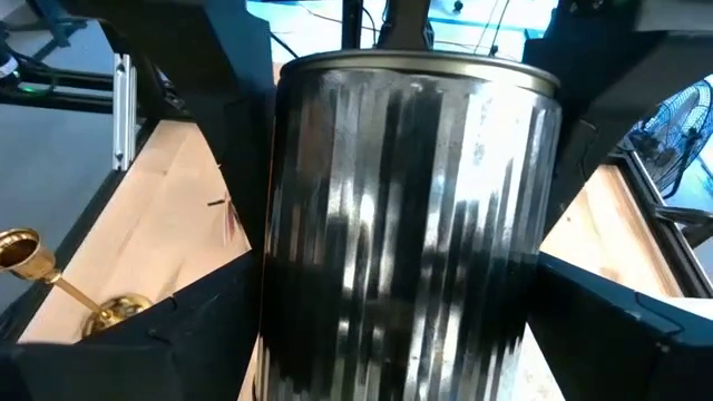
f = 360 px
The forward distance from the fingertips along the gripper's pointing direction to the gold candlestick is four inches.
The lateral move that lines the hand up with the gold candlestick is nine inches to the left.
